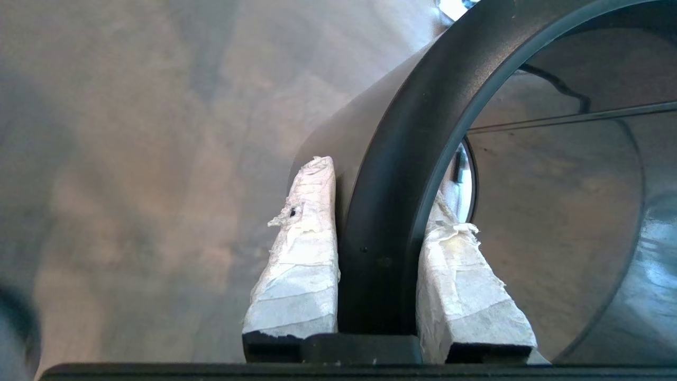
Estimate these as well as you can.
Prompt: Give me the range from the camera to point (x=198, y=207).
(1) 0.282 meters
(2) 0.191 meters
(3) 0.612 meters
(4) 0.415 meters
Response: (3) 0.612 meters

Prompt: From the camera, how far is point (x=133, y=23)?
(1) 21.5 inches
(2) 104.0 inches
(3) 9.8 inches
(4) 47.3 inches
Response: (1) 21.5 inches

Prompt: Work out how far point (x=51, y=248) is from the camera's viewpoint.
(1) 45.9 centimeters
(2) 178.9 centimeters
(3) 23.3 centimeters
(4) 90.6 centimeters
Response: (1) 45.9 centimeters

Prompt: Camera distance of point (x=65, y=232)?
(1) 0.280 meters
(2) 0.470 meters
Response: (2) 0.470 meters

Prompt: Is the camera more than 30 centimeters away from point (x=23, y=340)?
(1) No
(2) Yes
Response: (2) Yes

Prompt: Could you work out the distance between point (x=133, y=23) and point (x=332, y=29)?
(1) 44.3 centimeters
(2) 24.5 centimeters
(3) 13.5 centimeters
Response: (1) 44.3 centimeters

